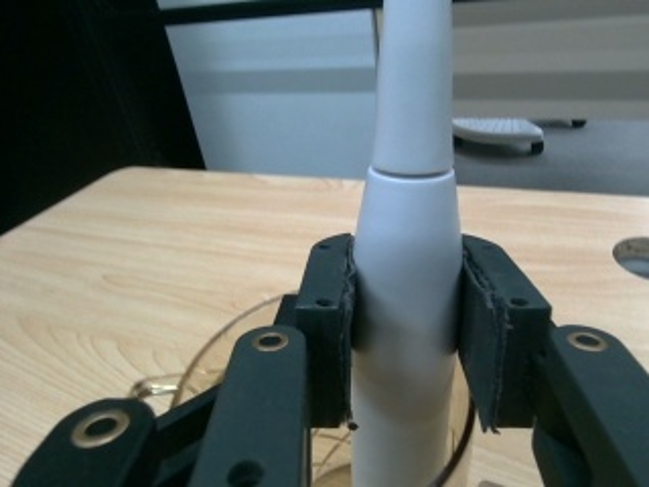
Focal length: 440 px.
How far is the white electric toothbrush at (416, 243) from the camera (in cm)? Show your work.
Actual size ~ 2.1 cm
Edges: (355, 243), (459, 243)
Apparent size = 459 - 355 = 104 px
Depth = focal length * actual size / apparent size = 440 * 2.1 / 104 = 8.9 cm
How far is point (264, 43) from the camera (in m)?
1.344
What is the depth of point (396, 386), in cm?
9.3
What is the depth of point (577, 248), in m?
0.306
